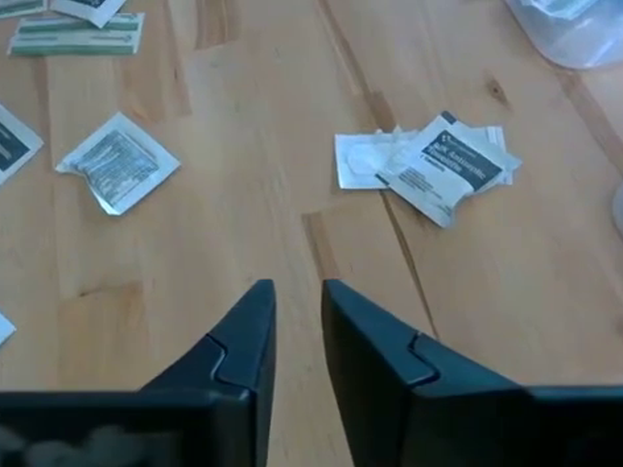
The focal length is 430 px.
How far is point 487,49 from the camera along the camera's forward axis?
265 mm

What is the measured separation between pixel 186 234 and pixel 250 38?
0.14m

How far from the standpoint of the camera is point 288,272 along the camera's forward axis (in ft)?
0.70

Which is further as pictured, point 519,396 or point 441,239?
point 441,239

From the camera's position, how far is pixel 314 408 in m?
0.19

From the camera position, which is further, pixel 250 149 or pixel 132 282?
pixel 250 149

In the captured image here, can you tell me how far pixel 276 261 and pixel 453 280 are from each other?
8.6 centimetres

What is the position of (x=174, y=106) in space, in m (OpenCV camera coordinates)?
(-0.082, -0.076, 0.249)

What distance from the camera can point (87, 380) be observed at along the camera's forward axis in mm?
194

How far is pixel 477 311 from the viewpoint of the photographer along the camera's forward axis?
0.687ft

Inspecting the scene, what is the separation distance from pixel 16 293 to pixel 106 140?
0.318 ft

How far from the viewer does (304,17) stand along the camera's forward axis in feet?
0.90

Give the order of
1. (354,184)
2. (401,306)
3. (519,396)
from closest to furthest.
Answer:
1. (519,396)
2. (401,306)
3. (354,184)

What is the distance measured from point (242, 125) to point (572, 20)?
7.84 inches

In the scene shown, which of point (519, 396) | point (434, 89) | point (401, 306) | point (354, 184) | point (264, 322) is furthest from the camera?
point (434, 89)

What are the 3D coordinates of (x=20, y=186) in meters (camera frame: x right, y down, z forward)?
(-0.167, -0.027, 0.229)

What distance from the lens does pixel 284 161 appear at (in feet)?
0.78

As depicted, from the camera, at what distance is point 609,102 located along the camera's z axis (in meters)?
0.25

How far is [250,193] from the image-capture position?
23.0cm

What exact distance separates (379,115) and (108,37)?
18.2 centimetres

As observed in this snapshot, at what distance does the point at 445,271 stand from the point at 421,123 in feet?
0.28

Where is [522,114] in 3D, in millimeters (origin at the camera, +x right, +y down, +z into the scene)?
(115, -66, 249)
